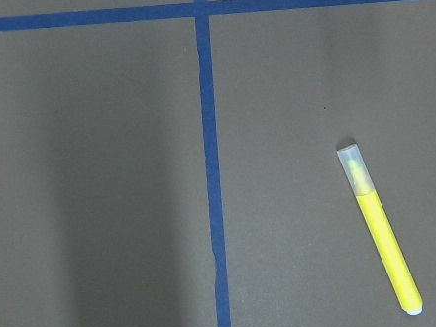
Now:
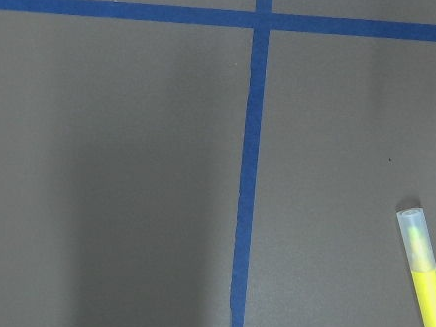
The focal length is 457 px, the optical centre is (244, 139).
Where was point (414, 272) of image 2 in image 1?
[357, 196]
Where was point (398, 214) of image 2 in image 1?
[338, 152]
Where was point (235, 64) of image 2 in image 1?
[184, 49]
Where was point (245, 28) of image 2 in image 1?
[187, 17]
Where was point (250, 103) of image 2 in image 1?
[202, 79]
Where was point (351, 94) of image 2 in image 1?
[284, 59]
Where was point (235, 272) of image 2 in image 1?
[212, 222]
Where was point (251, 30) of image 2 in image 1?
[193, 18]
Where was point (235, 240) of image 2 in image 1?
[208, 195]
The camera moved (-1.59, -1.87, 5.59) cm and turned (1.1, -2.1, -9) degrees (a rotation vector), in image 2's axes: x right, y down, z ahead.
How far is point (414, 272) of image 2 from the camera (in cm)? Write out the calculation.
Match in image 1: (357, 196)
Lens distortion: small
Corrected for the turn = (357, 196) rotated by (-1.1, 2.1, 9) degrees = (364, 224)
Shift in x = 364 - 414 = -50 px
Pixels from centre = 364 - 244 = 120 px
Depth = (focal length * move right - pixels from centre * move ahead) / shift = (457 * (-1.59) - 120 * 5.59) / (-50) = (-726.63 - 670.8) / (-50) = -1397.43 / (-50) = 27.9 cm
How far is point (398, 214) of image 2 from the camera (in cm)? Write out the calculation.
Match in image 1: (338, 152)
Lens distortion: small
Corrected for the turn = (338, 152) rotated by (-1.1, 2.1, 9) degrees = (352, 177)
Shift in x = 352 - 398 = -46 px
Pixels from centre = 352 - 244 = 108 px
Depth = (focal length * move right - pixels from centre * move ahead) / shift = (457 * (-1.59) - 108 * 5.59) / (-46) = (-726.63 - 603.72) / (-46) = -1330.35 / (-46) = 28.9 cm
